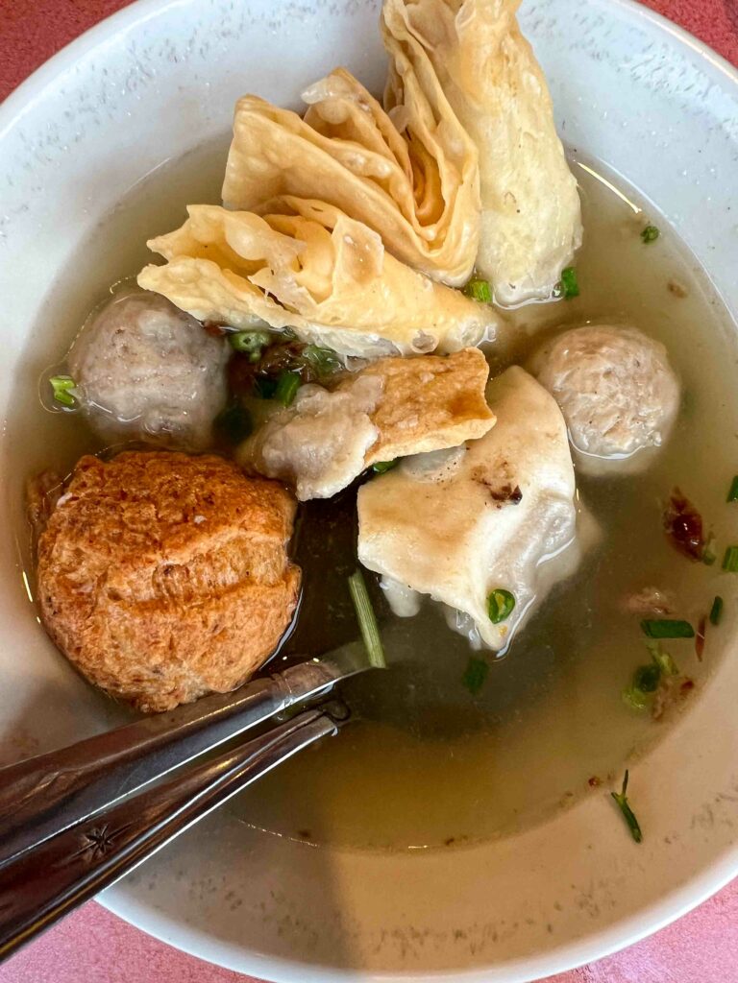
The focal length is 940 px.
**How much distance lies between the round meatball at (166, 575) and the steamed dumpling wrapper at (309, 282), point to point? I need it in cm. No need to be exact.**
approx. 6 cm

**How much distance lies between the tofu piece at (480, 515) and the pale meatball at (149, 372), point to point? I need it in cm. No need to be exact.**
approx. 8 cm

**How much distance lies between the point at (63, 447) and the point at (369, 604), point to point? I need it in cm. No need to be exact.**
approx. 8 cm

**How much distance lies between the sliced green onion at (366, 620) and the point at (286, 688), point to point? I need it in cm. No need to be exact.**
approx. 3 cm

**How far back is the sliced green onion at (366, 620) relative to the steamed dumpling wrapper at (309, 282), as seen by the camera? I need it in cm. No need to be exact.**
approx. 3 cm

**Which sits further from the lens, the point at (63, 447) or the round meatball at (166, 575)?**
the point at (63, 447)

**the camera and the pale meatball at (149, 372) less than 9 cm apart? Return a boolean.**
false

